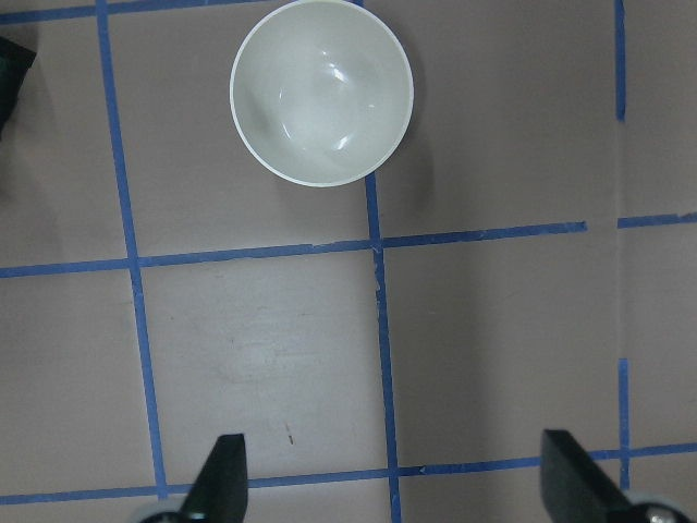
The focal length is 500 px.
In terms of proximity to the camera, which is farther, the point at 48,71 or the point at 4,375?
the point at 4,375

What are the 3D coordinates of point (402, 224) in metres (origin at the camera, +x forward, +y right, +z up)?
(0.495, 0.050, 0.038)

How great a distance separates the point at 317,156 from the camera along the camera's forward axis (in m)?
0.491

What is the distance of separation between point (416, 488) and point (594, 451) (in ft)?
0.616

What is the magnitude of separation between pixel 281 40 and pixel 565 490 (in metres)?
0.417

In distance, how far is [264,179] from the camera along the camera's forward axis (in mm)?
491

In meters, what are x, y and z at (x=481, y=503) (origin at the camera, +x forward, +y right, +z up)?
(0.528, 0.137, -0.252)

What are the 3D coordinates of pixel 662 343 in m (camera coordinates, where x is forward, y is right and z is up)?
(0.510, 0.315, -0.081)

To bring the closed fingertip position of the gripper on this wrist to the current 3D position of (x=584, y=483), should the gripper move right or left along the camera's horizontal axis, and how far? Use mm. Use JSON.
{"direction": "right", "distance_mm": 42}

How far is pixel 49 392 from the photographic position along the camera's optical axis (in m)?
0.512

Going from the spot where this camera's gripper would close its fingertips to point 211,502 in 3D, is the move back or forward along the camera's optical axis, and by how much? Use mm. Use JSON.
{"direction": "back", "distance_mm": 47}

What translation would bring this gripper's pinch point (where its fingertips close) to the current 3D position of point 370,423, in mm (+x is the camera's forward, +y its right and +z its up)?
(357, 7, -106)

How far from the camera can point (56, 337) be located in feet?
1.657

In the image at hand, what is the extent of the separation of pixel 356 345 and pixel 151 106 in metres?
0.305

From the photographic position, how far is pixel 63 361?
1.666 ft

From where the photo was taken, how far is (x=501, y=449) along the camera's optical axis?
52.2 centimetres

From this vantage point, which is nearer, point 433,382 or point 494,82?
point 494,82

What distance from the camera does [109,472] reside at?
1.712 ft

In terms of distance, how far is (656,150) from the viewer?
487 mm

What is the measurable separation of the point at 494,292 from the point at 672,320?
0.183 m

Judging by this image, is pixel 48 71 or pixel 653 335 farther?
pixel 653 335

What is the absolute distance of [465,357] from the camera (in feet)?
1.673

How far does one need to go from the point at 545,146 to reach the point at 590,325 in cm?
18.4

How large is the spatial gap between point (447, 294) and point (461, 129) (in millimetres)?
161

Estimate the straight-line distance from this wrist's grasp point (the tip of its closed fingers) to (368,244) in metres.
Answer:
0.346
